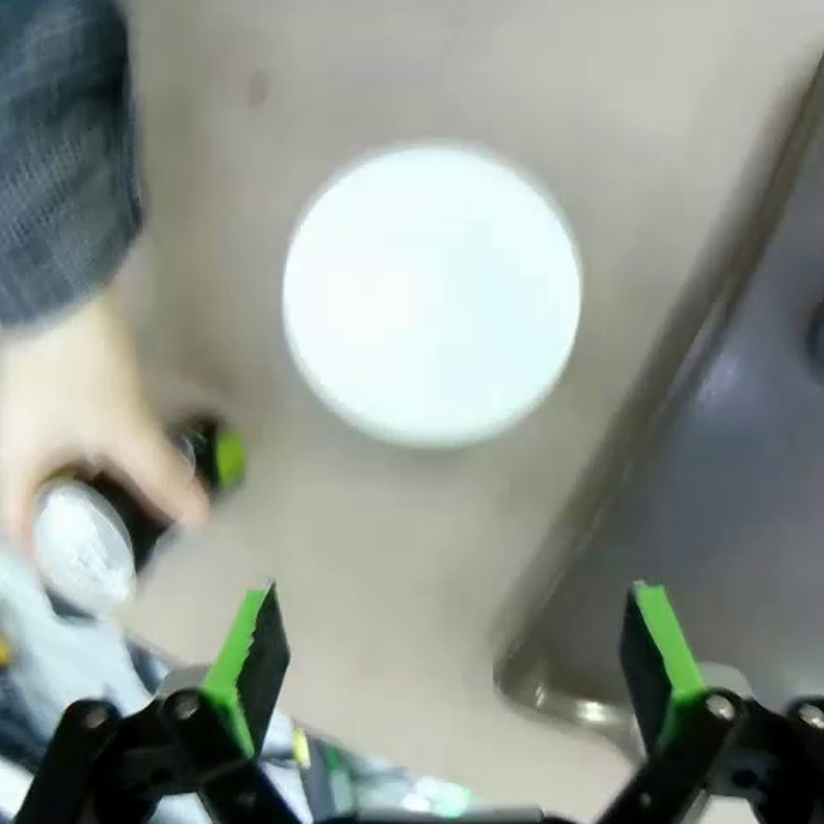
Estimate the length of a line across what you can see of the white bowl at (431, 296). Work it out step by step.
Actual size: about 11.3 cm
Opposite edges: (284, 295), (579, 295)
Apparent size = 579 - 284 = 295 px
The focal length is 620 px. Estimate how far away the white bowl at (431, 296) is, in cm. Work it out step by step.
Distance from the camera = focal length * actual size / apparent size = 620 * 11.3 / 295 = 23.7 cm
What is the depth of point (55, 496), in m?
0.205
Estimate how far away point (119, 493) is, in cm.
21.9
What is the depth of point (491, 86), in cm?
24.5
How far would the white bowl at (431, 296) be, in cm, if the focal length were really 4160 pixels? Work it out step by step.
Distance from the camera = focal length * actual size / apparent size = 4160 * 11.3 / 295 = 159.3 cm
